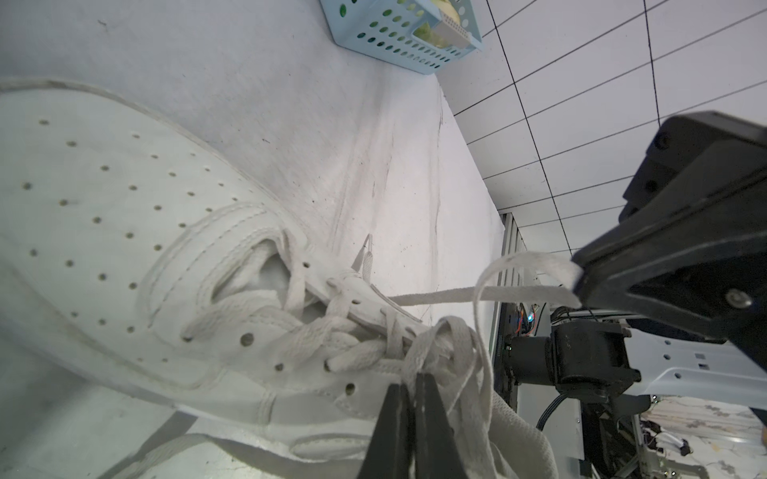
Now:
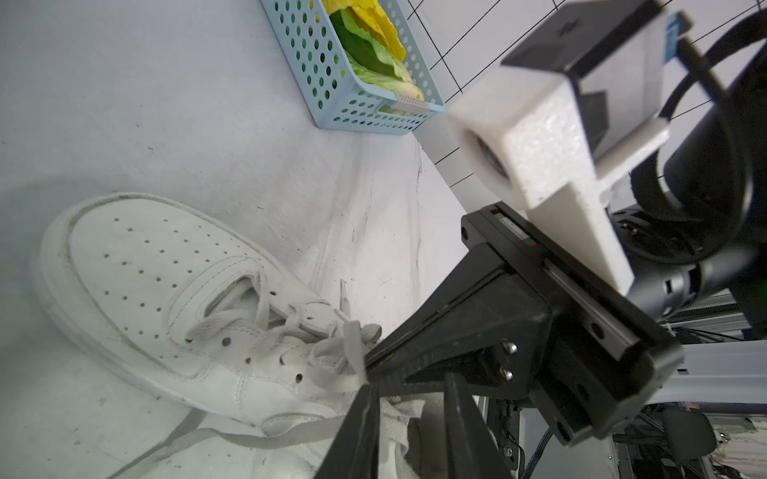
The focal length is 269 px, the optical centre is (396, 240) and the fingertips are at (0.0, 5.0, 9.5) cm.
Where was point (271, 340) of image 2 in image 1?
[315, 339]
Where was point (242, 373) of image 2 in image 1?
[270, 384]
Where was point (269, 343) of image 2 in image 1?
[314, 344]
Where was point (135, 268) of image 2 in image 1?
[86, 214]
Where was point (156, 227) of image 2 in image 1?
[121, 145]
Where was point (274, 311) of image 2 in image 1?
[310, 292]
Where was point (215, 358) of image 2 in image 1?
[229, 363]
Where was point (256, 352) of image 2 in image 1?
[294, 356]
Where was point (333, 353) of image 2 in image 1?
[396, 354]
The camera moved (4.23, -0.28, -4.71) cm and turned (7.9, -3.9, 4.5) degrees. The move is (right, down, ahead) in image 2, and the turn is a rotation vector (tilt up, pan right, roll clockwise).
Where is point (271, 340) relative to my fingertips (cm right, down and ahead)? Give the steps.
Match in image 1: (315, 339)
Lens distortion: small
Corrected for the turn = (315, 339) rotated by (-7.9, 3.9, -4.5) degrees = (340, 387)
Shift in x = 340 - 271 = 69 px
Pixels from centre = 340 - 396 = -56 px
Depth = (focal length * move right - pixels from centre * move ahead) / shift = (269 * 4.23 - (-56) * (-4.71)) / 69 = (1137.87 - 263.76) / 69 = 874.11 / 69 = 12.7 cm
Right of the camera: about -6.0 cm
Down from the camera: about 4.4 cm
Offset = (right, down, depth) - fingertips = (-6.0, 4.4, 12.7) - (0.0, 5.0, 9.5) = (-6.0, -0.6, 3.2) cm
Is that point where the fingertips would close? no
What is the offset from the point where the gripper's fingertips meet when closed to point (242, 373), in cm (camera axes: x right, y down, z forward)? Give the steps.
Match in image 1: (270, 384)
Lens distortion: small
Corrected for the turn = (270, 384) rotated by (-7.9, 3.9, -4.5) degrees = (295, 440)
Shift in y = 440 - 373 = 67 px
Pixels from centre = 440 - 240 = 200 px
Depth = (focal length * move down - pixels from centre * move ahead) / shift = (269 * (-0.28) - 200 * (-4.71)) / 67 = (-75.32 - (-942)) / 67 = 866.68 / 67 = 12.9 cm
Right of the camera: about -7.4 cm
Down from the camera: about 6.0 cm
Offset = (right, down, depth) - fingertips = (-7.4, 6.0, 12.9) - (0.0, 5.0, 9.5) = (-7.4, 1.0, 3.4) cm
Is that point where the fingertips would close? no
